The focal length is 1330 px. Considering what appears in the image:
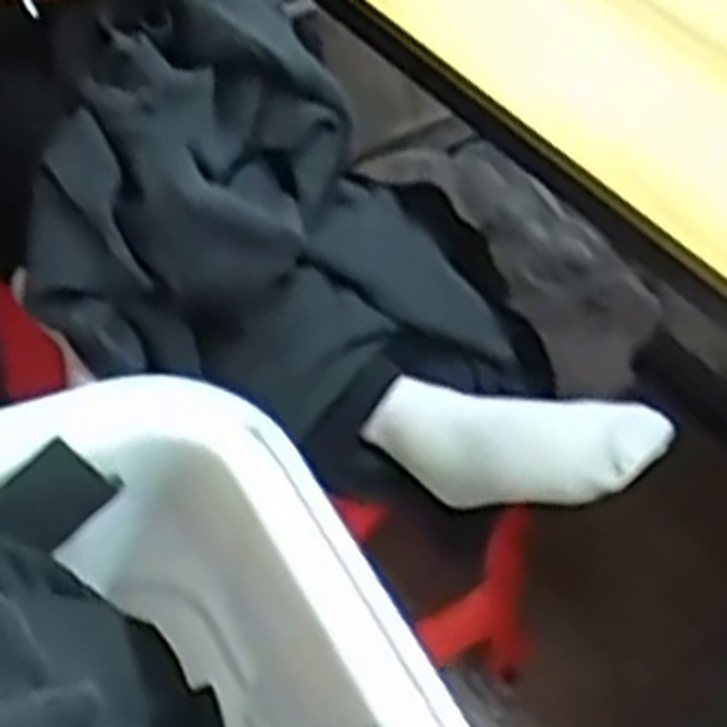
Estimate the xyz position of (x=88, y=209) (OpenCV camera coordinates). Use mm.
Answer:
(-221, -124, 1051)

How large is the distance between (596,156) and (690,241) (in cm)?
10.0

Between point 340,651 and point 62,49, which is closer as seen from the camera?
point 340,651

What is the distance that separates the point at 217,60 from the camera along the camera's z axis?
43.33 inches

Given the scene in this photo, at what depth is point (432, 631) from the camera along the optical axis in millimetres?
1564

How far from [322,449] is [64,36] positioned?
0.42 meters

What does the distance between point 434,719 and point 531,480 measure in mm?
442

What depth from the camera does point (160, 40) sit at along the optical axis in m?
1.08

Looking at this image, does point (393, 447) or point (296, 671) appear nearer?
point (296, 671)

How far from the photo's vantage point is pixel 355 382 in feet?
3.81

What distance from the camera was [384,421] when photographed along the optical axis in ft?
3.81

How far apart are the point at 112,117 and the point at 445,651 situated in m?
0.78

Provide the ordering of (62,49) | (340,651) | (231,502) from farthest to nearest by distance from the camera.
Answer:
(62,49), (231,502), (340,651)

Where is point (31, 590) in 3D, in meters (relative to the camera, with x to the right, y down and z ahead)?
(-0.194, 0.133, 0.773)

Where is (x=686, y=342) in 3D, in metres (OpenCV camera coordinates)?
(0.419, -0.029, 1.786)

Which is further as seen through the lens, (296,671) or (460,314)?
(460,314)

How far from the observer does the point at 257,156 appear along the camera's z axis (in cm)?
115.9

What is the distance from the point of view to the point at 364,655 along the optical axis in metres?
0.70

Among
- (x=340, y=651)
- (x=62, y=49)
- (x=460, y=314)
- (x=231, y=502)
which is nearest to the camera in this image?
(x=340, y=651)

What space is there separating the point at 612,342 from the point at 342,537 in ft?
3.77

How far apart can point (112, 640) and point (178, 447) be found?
0.14 m

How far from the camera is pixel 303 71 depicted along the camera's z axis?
114.8cm

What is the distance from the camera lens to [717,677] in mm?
1515
